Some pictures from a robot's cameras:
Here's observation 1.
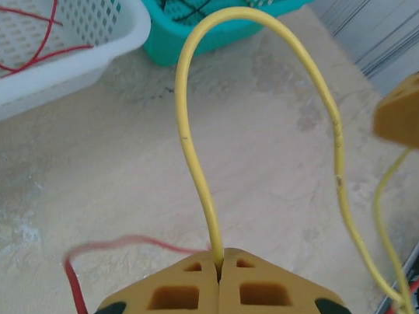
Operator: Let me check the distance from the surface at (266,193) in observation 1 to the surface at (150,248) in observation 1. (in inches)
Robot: 6.2 in.
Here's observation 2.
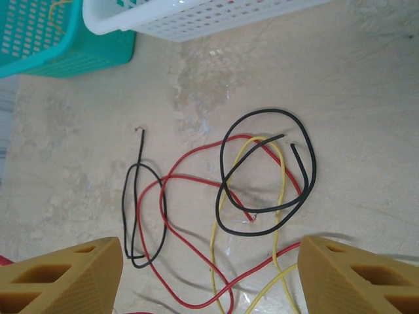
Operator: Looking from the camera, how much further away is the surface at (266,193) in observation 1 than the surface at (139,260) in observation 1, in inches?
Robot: 3.2 in.
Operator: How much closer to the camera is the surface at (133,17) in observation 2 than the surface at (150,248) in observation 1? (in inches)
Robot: 3.6 in.
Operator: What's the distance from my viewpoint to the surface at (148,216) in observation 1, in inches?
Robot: 12.4 in.
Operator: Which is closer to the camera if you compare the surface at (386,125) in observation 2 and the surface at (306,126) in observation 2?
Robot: The surface at (386,125) in observation 2.
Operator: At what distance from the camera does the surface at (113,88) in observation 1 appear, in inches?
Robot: 13.9 in.
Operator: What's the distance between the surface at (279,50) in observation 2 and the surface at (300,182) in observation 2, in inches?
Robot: 5.1 in.
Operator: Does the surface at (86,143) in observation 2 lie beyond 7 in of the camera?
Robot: Yes.
